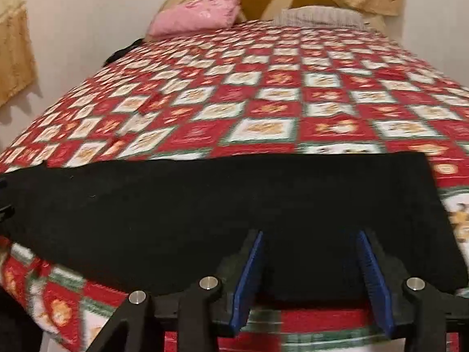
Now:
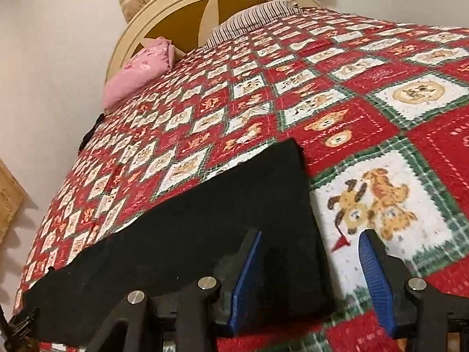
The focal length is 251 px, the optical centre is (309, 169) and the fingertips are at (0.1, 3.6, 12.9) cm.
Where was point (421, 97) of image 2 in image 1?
out of view
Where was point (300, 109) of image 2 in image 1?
[394, 127]
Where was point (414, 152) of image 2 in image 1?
out of view
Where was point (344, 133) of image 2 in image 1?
[450, 166]
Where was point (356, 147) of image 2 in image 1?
[461, 181]
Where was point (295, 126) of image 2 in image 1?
[398, 140]
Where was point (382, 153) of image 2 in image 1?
out of view
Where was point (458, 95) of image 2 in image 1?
out of view
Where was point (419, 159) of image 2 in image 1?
out of view
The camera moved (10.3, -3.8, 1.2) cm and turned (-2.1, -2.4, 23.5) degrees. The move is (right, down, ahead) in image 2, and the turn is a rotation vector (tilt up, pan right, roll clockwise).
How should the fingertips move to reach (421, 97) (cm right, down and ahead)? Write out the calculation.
Match in image 1: out of view, so can't triangulate
Estimated depth ≈ 19.9 cm
Right of the camera ≈ 10.0 cm
Down from the camera ≈ -6.4 cm
From the fingertips = (right, down, depth) - fingertips = (10.0, -6.4, 19.9) - (0.1, 3.6, 12.9) = (9.9, -10.0, 7.0) cm
Would closing now pinch that exact spot? no
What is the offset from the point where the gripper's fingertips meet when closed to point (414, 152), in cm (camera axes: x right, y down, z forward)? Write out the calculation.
Match in image 1: out of view, so can't triangulate
Estimated depth ≈ 15.4 cm
Right of the camera ≈ 6.9 cm
Down from the camera ≈ -1.1 cm
From the fingertips = (right, down, depth) - fingertips = (6.9, -1.1, 15.4) - (0.1, 3.6, 12.9) = (6.8, -4.7, 2.5) cm
Would closing now pinch that exact spot? no
